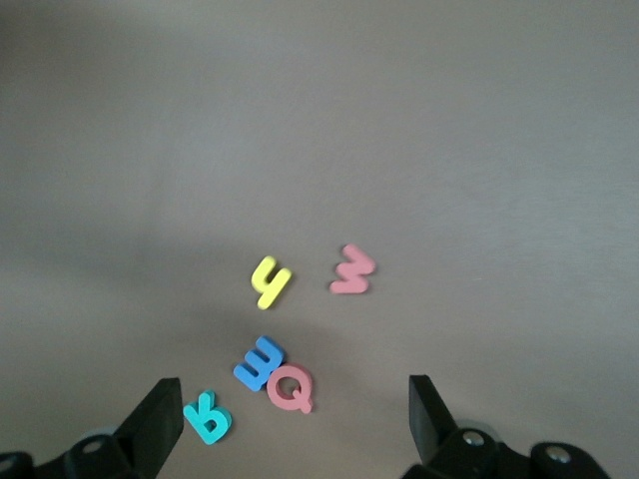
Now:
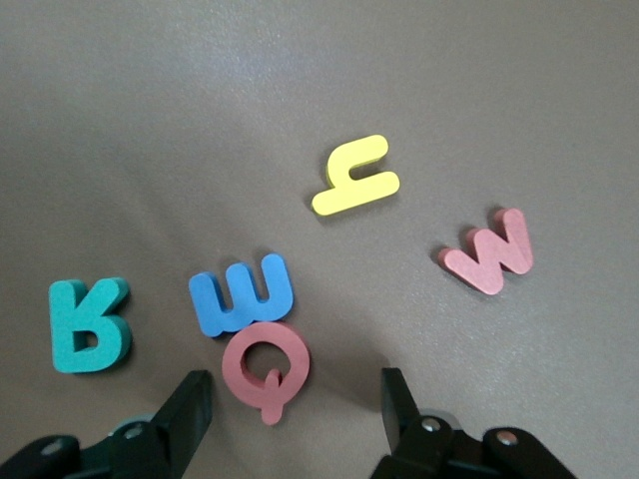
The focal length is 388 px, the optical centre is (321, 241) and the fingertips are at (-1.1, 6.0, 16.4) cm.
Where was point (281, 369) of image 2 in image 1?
[298, 384]
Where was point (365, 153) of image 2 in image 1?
[266, 268]
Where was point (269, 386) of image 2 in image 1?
[296, 396]
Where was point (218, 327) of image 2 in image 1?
[258, 384]
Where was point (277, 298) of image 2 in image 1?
[273, 356]
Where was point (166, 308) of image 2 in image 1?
[234, 390]
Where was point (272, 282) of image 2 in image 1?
[266, 350]
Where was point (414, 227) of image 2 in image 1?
[312, 281]
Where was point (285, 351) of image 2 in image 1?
[292, 376]
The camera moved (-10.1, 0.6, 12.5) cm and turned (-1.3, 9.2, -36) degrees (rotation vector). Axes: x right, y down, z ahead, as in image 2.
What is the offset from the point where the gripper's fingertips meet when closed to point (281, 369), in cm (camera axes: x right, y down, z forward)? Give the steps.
Same point in image 1: (298, 384)
Lens distortion: small
Corrected for the turn = (298, 384) rotated by (1.3, -9.2, 36) degrees = (158, 319)
Parallax in x = 158 - 281 = -123 px
Pixels from centre = 158 - 321 = -163 px
Depth = (focal length · move right - pixels from centre · move ahead) / parallax = (388 · (-10.1) - (-163) · 12.5) / (-123) = (-3918.8 - (-2037.5)) / (-123) = -1881.3 / (-123) = 15.3 cm
Right of the camera = (x - centre x) · depth / focal length = (281 - 321) · 15.3 / 388 = -1.6 cm
Down from the camera = (y - centre y) · depth / focal length = (369 - 241) · 15.3 / 388 = 5.0 cm
Offset = (right, down, depth) - fingertips = (-1.6, 5.0, 15.3) - (-1.1, 6.0, 16.4) = (-0.5, -1.0, -1.1) cm
Is that point where the fingertips would close? yes
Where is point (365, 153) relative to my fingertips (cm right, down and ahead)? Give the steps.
Same point in image 1: (266, 268)
Lens distortion: small
Corrected for the turn = (266, 268) rotated by (1.3, -9.2, 36) degrees = (202, 202)
Parallax in x = 202 - 365 = -163 px
Pixels from centre = 202 - 321 = -119 px
Depth = (focal length · move right - pixels from centre · move ahead) / parallax = (388 · (-10.1) - (-119) · 12.5) / (-163) = (-3918.8 - (-1487.5)) / (-163) = -2431.3 / (-163) = 14.9 cm
Right of the camera = (x - centre x) · depth / focal length = (365 - 321) · 14.9 / 388 = 1.7 cm
Down from the camera = (y - centre y) · depth / focal length = (153 - 241) · 14.9 / 388 = -3.4 cm
Offset = (right, down, depth) - fingertips = (1.7, -3.4, 14.9) - (-1.1, 6.0, 16.4) = (2.8, -9.4, -1.5) cm
Is that point where the fingertips would close? no
